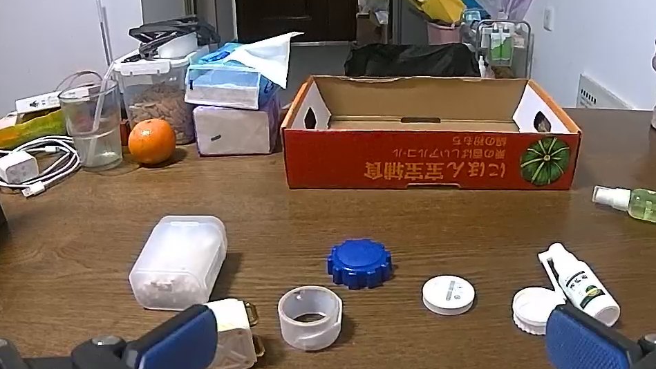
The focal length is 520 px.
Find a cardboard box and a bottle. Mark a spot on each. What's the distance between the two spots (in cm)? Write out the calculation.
Cardboard box: pixel (406, 149), depth ≈ 53.9 cm
Bottle: pixel (648, 205), depth ≈ 49.3 cm
Gap in the image plane ≈ 26.1 cm
Depth gap = 53.9 - 49.3 = 4.6 cm
Total distance = √(gap in the image plane² + depth gap²) = √(26.1² + 4.6²) = 26.5 cm
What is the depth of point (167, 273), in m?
0.363
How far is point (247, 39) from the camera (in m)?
4.734
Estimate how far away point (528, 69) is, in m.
2.222
